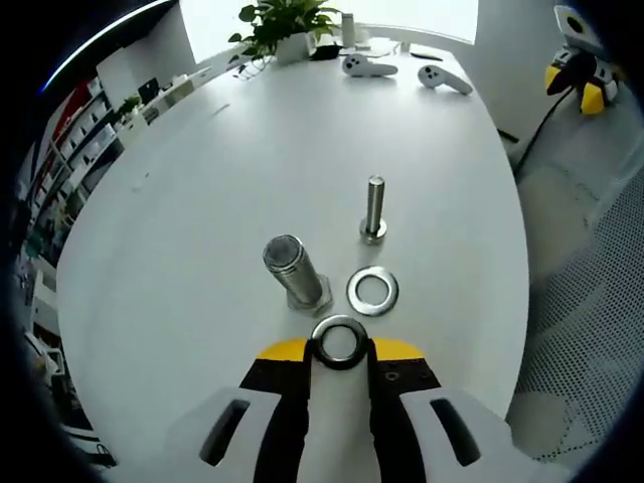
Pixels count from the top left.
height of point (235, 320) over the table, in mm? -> 0
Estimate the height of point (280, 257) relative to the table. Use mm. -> 66
